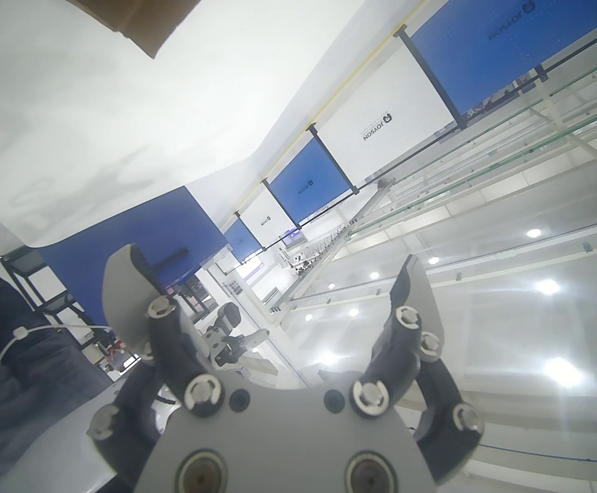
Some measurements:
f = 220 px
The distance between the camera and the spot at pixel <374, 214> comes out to 6.1 m.
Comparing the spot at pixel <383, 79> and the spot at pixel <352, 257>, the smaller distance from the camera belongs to the spot at pixel <383, 79>.
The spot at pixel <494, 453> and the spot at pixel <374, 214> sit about 5.3 m from each other.
